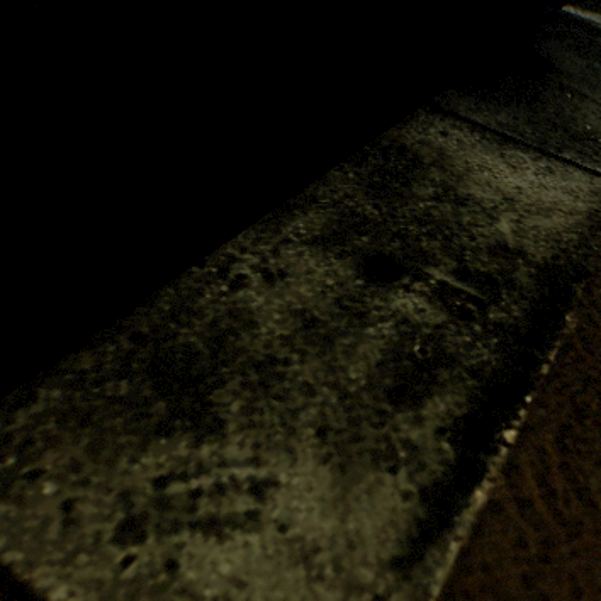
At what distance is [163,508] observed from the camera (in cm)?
190

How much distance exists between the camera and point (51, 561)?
5.74 ft

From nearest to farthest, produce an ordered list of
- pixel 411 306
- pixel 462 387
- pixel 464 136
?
pixel 462 387
pixel 411 306
pixel 464 136

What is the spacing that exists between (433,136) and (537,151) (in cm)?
84

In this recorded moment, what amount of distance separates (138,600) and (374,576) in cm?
76

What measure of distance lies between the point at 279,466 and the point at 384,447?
436 millimetres

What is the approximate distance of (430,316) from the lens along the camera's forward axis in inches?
109

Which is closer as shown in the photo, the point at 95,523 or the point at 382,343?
the point at 95,523

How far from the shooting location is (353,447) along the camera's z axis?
2.13m

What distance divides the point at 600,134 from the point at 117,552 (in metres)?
4.87

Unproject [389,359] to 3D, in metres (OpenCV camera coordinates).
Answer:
(0.43, 0.28, 2.52)

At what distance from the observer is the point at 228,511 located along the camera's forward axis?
6.23ft

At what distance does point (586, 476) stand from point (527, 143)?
3.11 meters

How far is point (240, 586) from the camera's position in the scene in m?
1.70

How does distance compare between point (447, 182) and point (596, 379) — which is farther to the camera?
point (447, 182)

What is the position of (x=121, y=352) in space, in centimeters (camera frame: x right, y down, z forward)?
(-75, 24, 244)

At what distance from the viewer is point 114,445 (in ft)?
6.84

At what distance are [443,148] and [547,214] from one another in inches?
38.0

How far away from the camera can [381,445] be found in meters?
2.14

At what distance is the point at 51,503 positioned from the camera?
6.24ft

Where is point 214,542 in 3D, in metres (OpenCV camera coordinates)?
(-0.29, 0.84, 1.81)

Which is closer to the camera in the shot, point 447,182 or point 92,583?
point 92,583

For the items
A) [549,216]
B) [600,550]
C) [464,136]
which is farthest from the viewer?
[464,136]
